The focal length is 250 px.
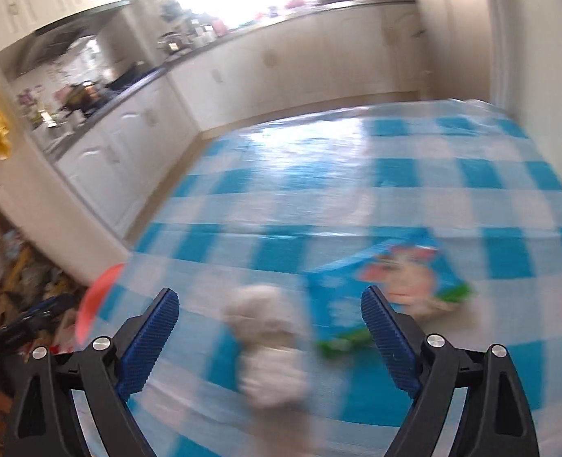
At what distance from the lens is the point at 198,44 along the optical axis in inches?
58.67

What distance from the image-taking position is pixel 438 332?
0.480 feet

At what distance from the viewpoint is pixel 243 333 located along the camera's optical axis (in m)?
0.167

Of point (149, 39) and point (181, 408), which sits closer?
point (181, 408)

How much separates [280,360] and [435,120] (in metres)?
0.389

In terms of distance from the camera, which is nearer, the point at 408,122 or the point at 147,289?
the point at 147,289

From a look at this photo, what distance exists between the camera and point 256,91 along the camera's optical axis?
1659 mm

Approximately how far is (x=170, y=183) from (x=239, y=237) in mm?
1672

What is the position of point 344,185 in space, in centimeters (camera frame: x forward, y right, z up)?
(28.1, 7.3, 4.9)

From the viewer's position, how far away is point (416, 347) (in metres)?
0.068

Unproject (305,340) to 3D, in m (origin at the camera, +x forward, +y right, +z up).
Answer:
(0.179, 0.019, -0.086)

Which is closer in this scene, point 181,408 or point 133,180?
point 181,408

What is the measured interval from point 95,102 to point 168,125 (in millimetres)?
620

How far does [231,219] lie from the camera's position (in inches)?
11.97

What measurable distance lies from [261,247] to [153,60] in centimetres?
241.4

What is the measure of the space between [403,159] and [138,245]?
1.282 feet

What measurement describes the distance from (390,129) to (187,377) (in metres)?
0.399

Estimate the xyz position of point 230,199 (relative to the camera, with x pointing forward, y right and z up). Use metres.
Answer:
(0.334, -0.069, 0.039)

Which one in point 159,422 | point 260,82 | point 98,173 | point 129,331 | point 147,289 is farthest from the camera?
point 260,82

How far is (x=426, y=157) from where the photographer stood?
26.8 centimetres

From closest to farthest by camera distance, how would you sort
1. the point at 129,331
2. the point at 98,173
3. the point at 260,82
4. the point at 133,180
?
the point at 129,331, the point at 98,173, the point at 133,180, the point at 260,82

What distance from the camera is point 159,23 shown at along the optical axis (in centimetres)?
152.6

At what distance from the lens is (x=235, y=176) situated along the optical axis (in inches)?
14.54
